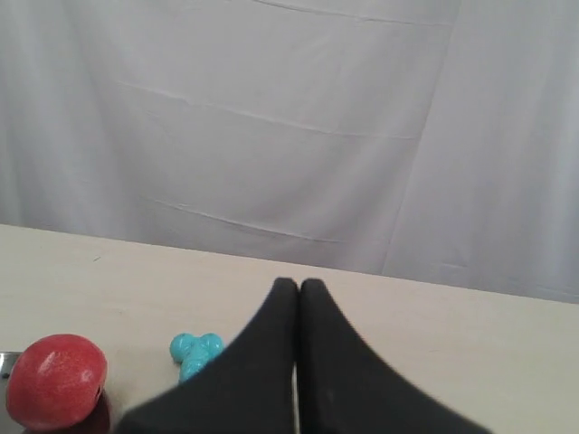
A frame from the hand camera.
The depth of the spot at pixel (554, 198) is 986 millimeters.
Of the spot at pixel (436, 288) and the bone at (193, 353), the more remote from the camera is the spot at pixel (436, 288).
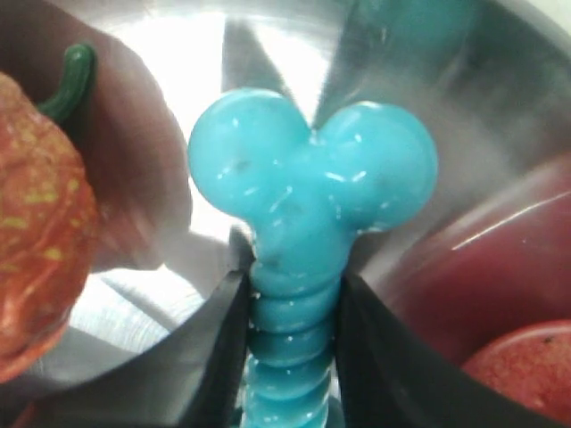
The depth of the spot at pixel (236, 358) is 96 millimeters.
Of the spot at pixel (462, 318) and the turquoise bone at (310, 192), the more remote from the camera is the spot at pixel (462, 318).
